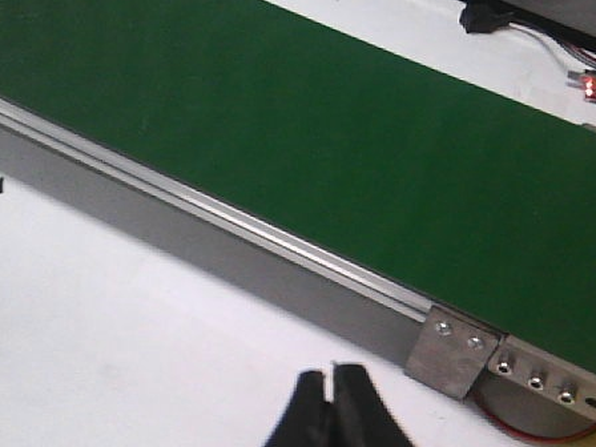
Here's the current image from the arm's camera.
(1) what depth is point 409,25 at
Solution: 52.5 centimeters
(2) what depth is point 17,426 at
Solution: 31.5 centimeters
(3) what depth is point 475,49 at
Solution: 51.2 centimeters
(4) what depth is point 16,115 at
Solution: 34.6 centimeters
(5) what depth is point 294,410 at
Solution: 9.5 centimeters
